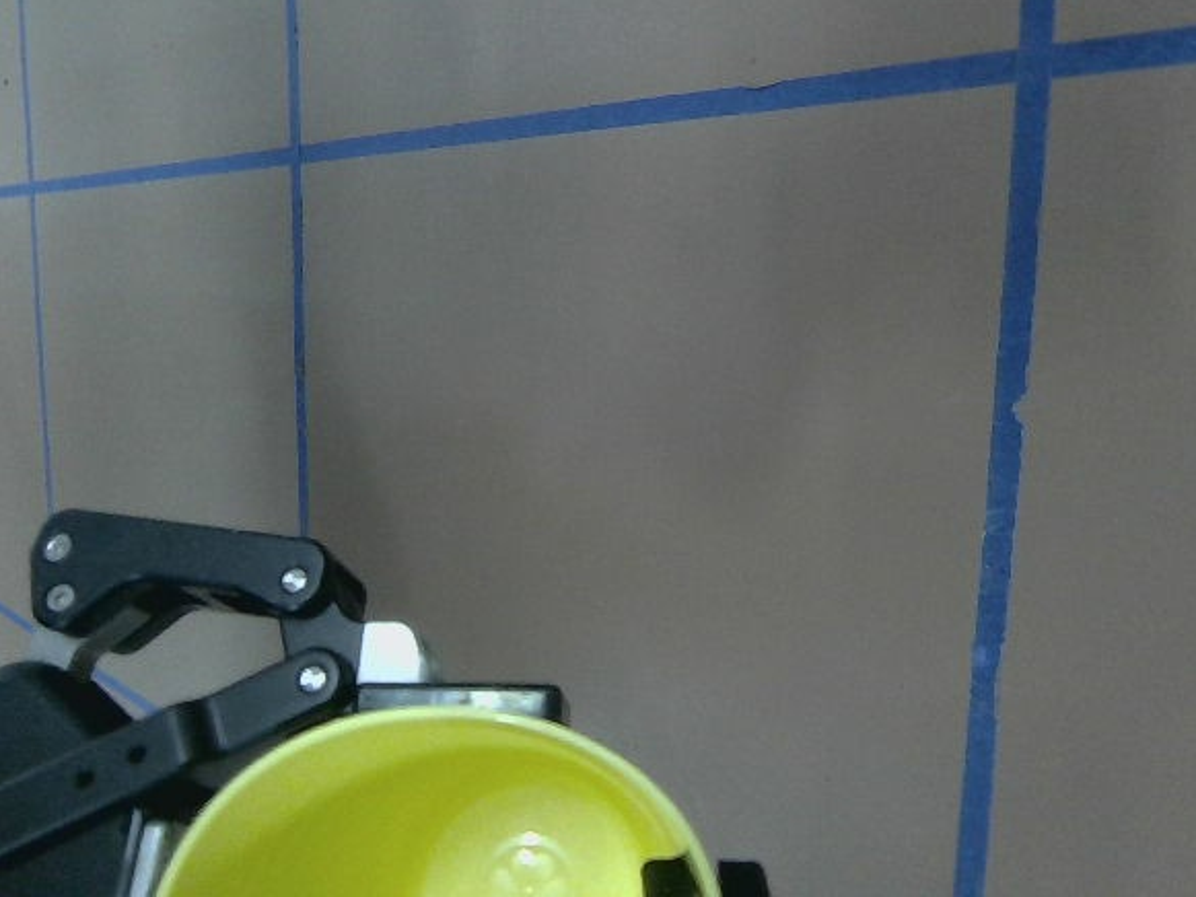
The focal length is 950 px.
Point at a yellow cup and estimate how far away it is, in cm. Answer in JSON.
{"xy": [406, 803], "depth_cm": 18.5}
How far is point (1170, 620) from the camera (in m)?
0.274
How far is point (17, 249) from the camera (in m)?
0.823
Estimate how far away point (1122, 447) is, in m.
0.278
